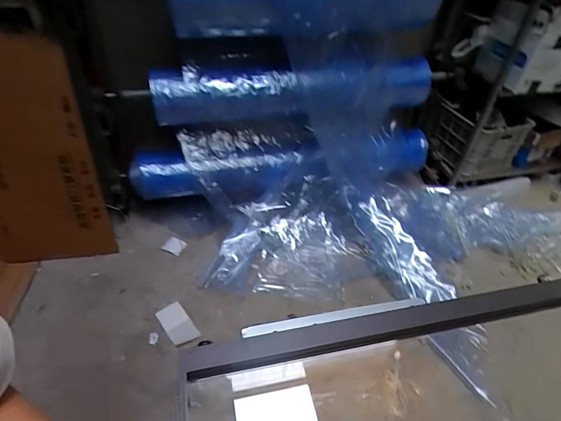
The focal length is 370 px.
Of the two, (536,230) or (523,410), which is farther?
(536,230)

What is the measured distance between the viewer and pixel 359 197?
1811mm

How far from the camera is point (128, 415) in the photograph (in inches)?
49.56

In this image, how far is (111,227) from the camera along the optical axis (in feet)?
5.30

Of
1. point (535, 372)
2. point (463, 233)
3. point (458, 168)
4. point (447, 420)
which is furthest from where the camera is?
point (458, 168)

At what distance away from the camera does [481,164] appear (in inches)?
81.78

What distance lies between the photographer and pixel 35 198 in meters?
1.51

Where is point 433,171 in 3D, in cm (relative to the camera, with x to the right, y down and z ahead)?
(91.7, -23.2, 219.8)

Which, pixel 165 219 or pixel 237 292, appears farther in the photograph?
pixel 165 219

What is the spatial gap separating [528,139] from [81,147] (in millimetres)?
2225

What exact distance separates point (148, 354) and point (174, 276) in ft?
1.16

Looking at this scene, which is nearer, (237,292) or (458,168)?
(237,292)

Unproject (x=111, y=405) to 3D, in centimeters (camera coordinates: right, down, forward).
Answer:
(-59.2, 68.3, 128.4)

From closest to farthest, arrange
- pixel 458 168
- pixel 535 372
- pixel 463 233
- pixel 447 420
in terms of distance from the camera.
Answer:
1. pixel 447 420
2. pixel 535 372
3. pixel 463 233
4. pixel 458 168

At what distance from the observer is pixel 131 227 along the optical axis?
1.81 meters

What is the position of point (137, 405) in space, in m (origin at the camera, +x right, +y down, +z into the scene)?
(-0.496, 0.680, 1.279)

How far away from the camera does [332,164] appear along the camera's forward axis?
5.988 ft

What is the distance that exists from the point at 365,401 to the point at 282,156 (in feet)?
3.69

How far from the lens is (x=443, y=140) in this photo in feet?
7.18

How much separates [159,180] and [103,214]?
289 mm

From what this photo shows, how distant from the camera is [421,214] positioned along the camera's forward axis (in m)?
1.94

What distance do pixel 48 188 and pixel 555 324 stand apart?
2.15 metres

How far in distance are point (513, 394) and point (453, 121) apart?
1.38 metres
